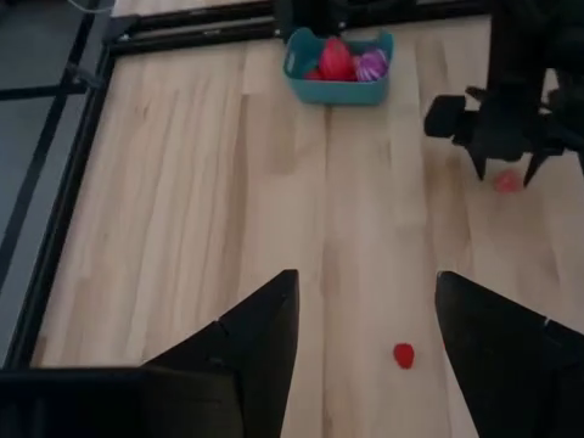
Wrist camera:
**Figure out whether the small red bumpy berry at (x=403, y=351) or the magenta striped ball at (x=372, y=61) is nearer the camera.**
The small red bumpy berry.

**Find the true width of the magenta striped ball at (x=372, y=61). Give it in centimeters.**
4 cm.

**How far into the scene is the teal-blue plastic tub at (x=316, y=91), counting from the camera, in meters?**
0.58 m.

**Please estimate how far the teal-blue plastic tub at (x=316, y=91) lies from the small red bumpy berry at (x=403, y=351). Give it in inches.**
15 in.

